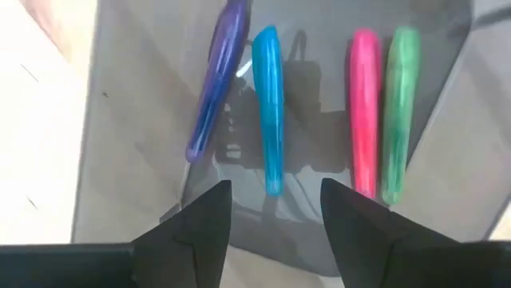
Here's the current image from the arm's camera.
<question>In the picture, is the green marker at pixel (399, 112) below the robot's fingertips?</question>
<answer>no</answer>
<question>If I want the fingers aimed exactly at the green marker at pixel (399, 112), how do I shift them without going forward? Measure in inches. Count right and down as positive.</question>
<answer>2.5, -1.0</answer>
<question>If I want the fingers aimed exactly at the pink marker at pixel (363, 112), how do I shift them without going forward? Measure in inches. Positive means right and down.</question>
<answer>1.8, -1.0</answer>
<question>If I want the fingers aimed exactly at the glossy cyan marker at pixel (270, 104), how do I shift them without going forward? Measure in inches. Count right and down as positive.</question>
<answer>-0.1, -1.2</answer>
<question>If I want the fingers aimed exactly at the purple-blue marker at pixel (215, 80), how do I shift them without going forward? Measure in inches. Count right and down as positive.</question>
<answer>-1.2, -1.5</answer>
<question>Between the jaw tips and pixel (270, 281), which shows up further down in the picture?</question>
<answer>pixel (270, 281)</answer>
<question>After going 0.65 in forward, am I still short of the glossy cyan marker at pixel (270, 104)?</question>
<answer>yes</answer>
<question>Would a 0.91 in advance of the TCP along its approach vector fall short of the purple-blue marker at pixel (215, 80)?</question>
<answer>yes</answer>
